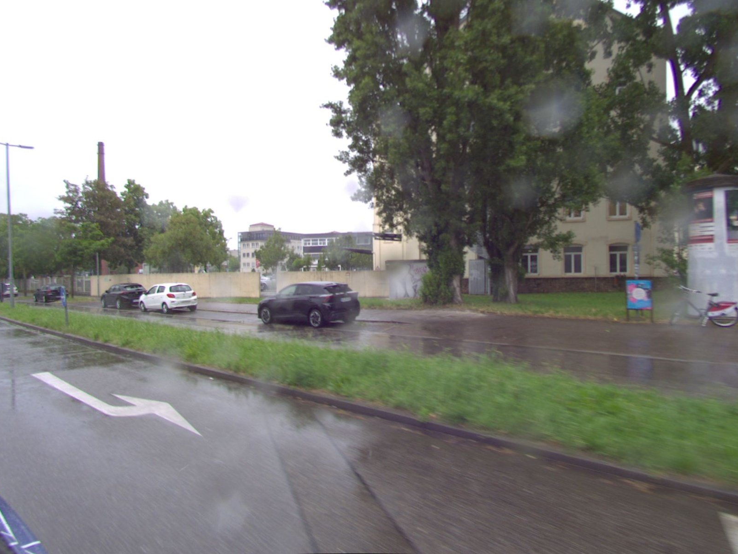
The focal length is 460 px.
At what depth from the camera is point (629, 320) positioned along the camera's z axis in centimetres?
1422

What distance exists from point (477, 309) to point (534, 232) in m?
5.37

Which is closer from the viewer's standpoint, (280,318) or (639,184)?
(280,318)

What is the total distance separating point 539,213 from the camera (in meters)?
18.3

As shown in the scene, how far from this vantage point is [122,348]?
9803 mm

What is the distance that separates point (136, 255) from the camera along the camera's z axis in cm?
5573

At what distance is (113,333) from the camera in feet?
37.4

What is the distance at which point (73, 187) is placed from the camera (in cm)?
4865

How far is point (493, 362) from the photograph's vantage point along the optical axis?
20615mm

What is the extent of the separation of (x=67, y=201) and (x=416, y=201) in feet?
146

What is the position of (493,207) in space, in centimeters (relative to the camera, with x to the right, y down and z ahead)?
(570, -306, 2115)

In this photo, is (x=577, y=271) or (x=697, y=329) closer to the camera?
(x=697, y=329)

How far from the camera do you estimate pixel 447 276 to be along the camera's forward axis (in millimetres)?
18927

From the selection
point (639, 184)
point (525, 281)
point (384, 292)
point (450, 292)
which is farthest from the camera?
point (384, 292)

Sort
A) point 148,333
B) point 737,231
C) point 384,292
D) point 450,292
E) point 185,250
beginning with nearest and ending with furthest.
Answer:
point 148,333, point 737,231, point 450,292, point 384,292, point 185,250

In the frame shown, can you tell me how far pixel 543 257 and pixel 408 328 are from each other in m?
21.6

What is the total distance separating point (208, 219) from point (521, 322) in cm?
6704

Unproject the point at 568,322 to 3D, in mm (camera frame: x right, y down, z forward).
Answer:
(6128, 1374, 14289)

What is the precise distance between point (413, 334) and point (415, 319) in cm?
321

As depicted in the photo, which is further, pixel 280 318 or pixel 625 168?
pixel 625 168

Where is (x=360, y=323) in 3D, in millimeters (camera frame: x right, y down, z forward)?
(-291, 1627, 16377)

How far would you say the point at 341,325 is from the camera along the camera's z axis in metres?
16.0

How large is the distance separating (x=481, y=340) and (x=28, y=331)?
561 inches
